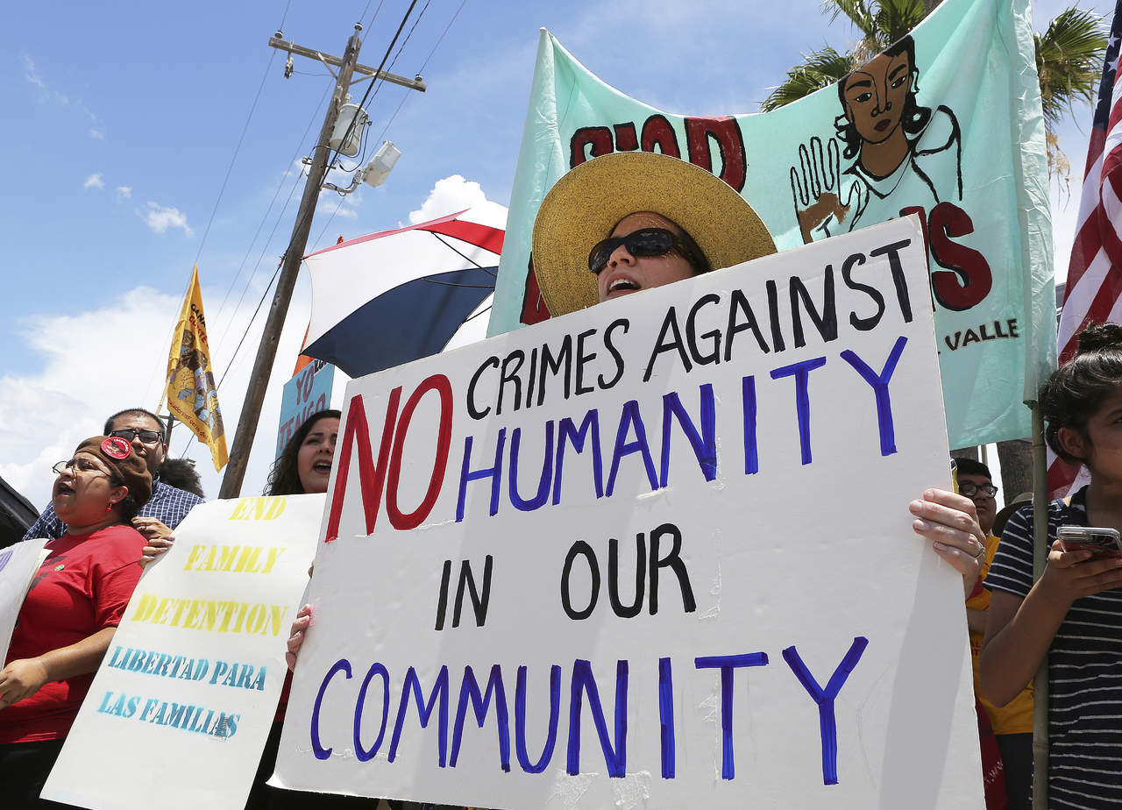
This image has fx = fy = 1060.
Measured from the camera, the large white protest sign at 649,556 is 4.1 ft away.
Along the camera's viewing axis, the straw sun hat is 5.6 ft out.
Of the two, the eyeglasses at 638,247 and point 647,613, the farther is the eyeglasses at 638,247.
